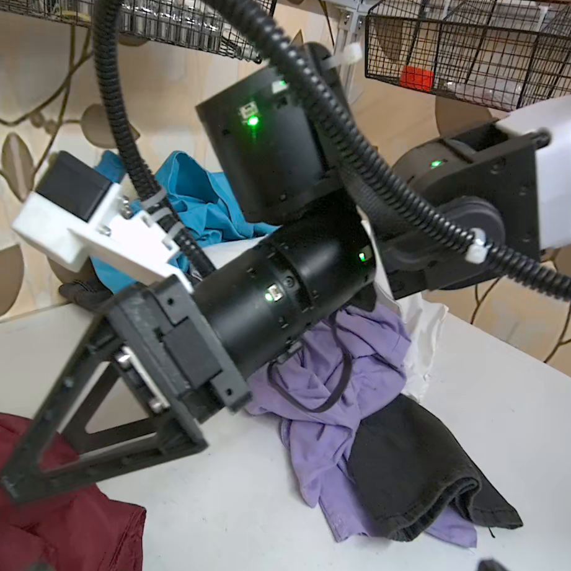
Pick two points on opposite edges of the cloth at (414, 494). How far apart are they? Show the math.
Actual span ≈ 10.9 cm
Edges: (375, 527), (465, 453)
Apparent span = sqrt((465 - 375)^2 + (527 - 453)^2) = 117 px
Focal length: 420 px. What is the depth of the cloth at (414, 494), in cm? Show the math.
Distance from the camera = focal length * actual span / apparent span = 420 * 10.9 / 117 = 39.1 cm
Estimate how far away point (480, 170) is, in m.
0.185
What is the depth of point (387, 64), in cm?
74.8
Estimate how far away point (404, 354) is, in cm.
55.0
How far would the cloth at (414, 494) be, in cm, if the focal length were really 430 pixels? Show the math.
Distance from the camera = focal length * actual span / apparent span = 430 * 10.9 / 117 = 40.1 cm
